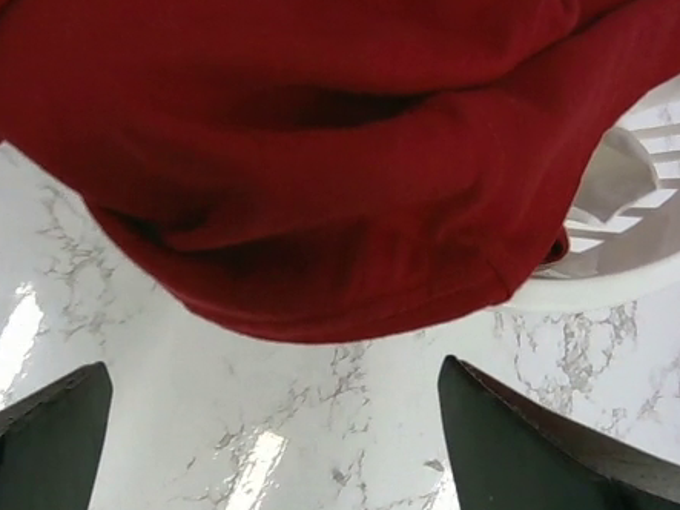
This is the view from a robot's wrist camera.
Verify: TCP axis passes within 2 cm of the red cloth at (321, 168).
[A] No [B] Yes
[A]
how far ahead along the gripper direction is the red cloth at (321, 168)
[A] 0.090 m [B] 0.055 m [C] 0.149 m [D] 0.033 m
[D]
